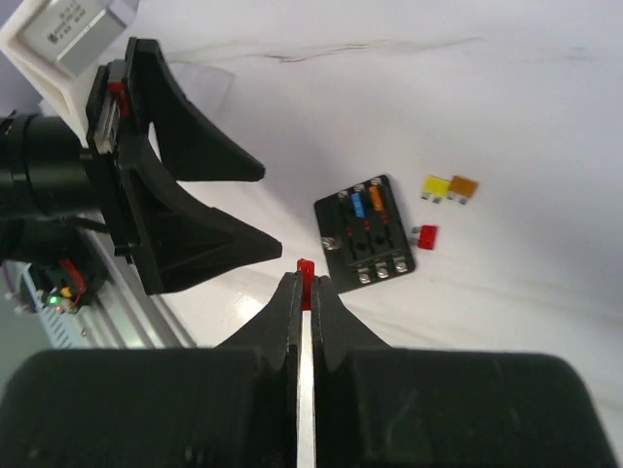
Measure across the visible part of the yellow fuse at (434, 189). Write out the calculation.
Actual size ≈ 2.0 cm
Endpoints: (423, 186), (447, 193)
Size in pixels = sqrt((447 - 423)^2 + (193 - 186)^2) = 25 px
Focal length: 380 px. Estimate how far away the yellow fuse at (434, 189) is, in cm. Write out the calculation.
Depth = focal length * actual size / size in pixels = 380 * 2.0 / 25 = 30.4 cm
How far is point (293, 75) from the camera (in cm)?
39.2
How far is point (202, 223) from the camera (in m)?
0.202
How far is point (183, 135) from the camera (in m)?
0.270
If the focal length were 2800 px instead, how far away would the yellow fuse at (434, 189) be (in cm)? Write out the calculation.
Depth = focal length * actual size / size in pixels = 2800 * 2.0 / 25 = 224.0 cm
